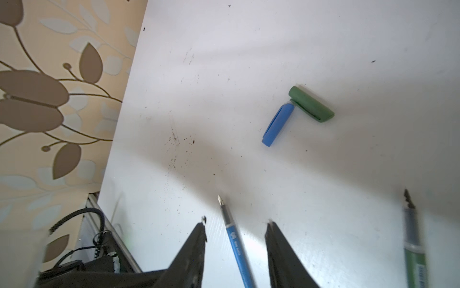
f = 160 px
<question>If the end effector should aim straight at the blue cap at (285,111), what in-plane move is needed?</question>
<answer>2.6 inches right, then 1.0 inches up</answer>
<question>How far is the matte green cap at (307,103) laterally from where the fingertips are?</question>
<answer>3.4 inches right</answer>
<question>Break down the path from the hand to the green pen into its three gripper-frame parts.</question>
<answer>5.6 inches right, then 1.7 inches down, then 0.5 inches forward</answer>
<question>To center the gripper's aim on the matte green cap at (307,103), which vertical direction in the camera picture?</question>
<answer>Up</answer>
